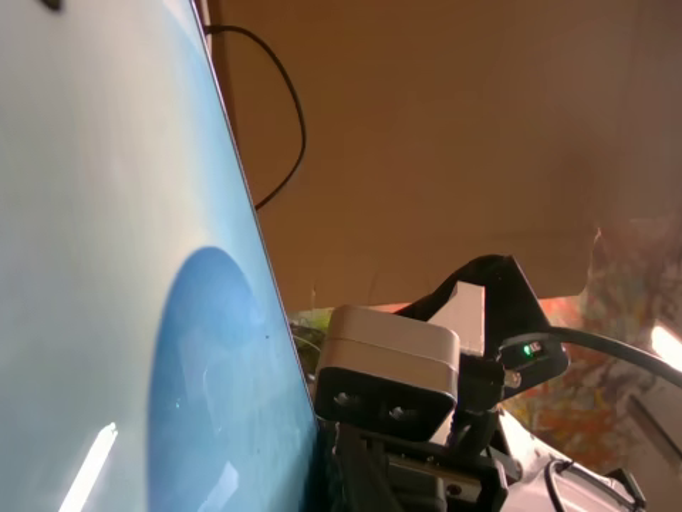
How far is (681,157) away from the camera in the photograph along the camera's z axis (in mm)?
741

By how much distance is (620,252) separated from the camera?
2.526m

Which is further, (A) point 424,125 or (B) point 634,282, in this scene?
(B) point 634,282

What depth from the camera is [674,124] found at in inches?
28.13

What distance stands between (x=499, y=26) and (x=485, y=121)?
131 millimetres

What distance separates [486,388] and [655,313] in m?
3.055

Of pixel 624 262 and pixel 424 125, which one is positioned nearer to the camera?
pixel 424 125

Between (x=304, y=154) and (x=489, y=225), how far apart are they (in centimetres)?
33.5

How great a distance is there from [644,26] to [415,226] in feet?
1.424

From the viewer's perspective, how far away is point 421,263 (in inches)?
32.12

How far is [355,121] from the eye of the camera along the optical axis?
697mm

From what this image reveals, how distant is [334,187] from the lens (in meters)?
0.743

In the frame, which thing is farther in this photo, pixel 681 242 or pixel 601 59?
pixel 681 242

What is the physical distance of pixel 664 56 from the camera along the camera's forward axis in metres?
0.667

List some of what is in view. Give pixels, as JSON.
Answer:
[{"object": "turquoise screen", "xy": [58, 256]}]

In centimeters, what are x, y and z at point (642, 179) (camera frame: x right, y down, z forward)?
(50.3, -12.7, 75.9)

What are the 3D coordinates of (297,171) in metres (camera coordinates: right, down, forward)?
(-0.068, -0.133, 0.729)

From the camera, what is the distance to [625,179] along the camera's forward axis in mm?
758
